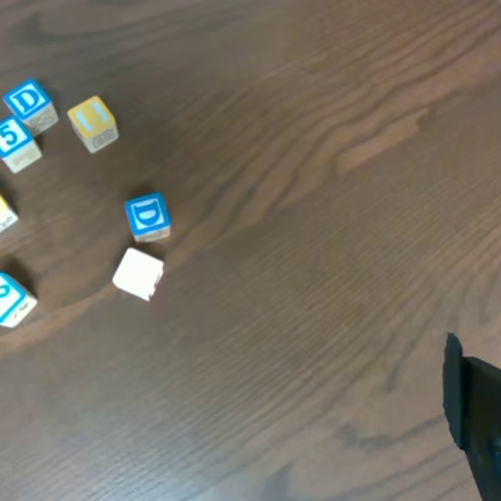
[INFO] the plain-faced cube at (x=137, y=273) physical width: 3.3 cm
[INFO] range to the plain-faced cube at (x=137, y=273): 35.6 cm
